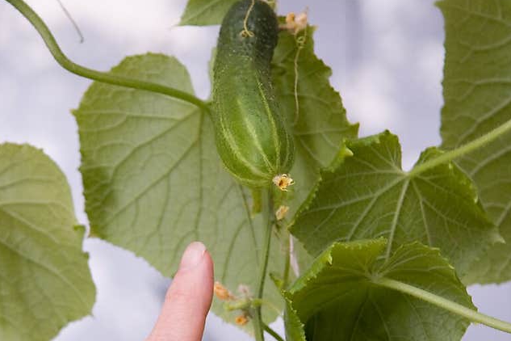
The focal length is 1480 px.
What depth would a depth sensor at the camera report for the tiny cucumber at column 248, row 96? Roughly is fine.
It's 50 centimeters away.
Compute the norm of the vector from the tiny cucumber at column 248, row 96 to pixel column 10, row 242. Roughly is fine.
It comes to 18 centimeters.
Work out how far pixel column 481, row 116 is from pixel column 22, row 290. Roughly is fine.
Just about 21 centimeters.
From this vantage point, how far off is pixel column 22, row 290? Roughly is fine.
About 64 centimeters.
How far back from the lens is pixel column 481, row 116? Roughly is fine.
I'd say 56 centimeters.
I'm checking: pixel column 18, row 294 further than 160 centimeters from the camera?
no
